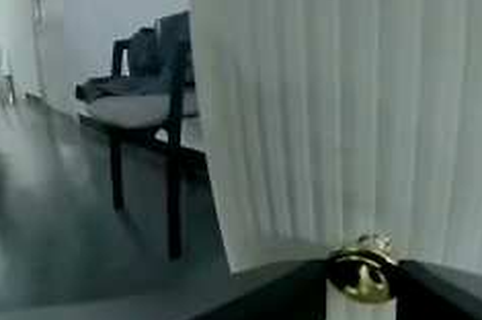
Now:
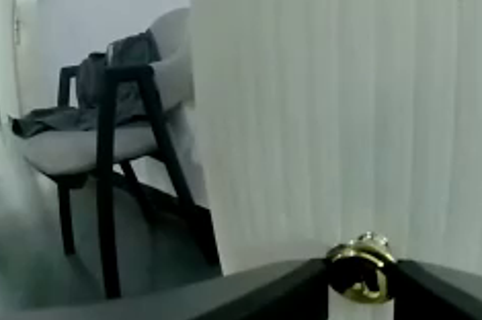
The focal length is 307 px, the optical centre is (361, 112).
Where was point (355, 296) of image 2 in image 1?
on the gripper
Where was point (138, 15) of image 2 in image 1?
out of view
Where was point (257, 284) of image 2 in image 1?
on the gripper
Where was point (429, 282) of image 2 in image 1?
on the gripper
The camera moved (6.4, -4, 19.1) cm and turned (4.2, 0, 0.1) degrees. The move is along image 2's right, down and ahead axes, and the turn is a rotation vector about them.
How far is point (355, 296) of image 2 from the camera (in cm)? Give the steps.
Same point in image 1: it moves with the camera, so can't triangulate
Depth by eye ≈ 10.0 cm
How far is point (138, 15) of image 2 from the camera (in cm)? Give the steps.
Same point in image 1: out of view, so can't triangulate
Depth by eye ≈ 100.9 cm
